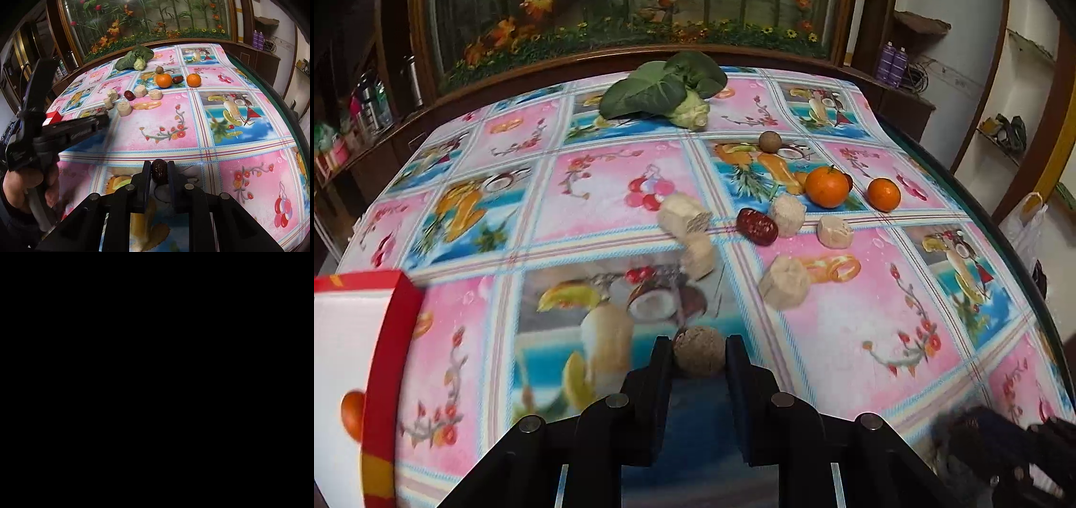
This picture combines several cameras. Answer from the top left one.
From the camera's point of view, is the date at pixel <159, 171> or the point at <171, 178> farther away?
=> The date at pixel <159, 171>.
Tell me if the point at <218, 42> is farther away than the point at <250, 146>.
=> Yes.
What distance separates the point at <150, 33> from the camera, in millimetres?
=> 904 millimeters.
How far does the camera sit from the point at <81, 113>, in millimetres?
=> 260 millimeters.
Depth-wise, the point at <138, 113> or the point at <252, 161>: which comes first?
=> The point at <252, 161>.
